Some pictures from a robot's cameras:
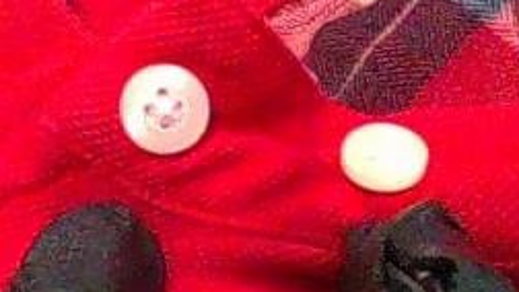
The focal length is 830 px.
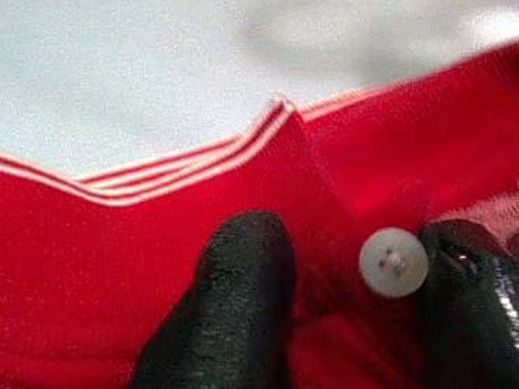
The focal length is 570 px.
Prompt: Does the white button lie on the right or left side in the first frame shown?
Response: Left.

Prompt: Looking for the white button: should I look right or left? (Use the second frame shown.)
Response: Right.

